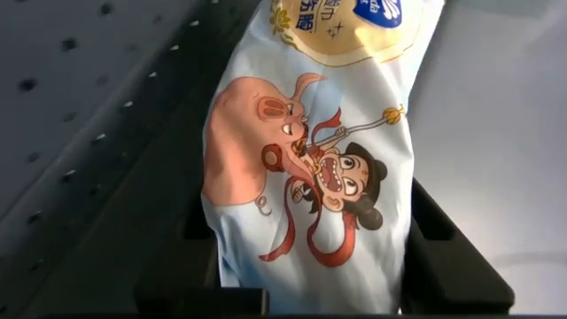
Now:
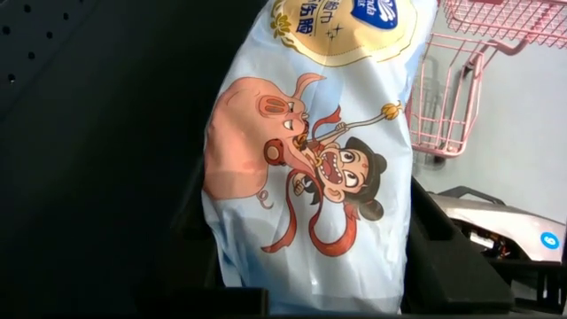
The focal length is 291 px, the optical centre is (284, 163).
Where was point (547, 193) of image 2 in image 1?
out of view
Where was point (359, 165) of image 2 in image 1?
moved
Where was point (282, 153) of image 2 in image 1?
moved
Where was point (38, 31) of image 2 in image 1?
[197, 19]
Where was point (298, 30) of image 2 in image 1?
moved
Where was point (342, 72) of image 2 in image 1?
moved
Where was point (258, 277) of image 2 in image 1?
on the gripper
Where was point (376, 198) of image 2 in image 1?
moved
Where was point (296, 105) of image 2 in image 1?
moved
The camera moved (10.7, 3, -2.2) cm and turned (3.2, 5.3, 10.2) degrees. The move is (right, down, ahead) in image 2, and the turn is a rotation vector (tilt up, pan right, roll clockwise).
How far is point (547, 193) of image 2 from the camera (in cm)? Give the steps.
Same point in image 1: out of view, so can't triangulate
Depth ≈ 110.6 cm
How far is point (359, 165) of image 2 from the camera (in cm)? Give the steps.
Same point in image 1: it moved, so can't triangulate
Depth ≈ 8.9 cm
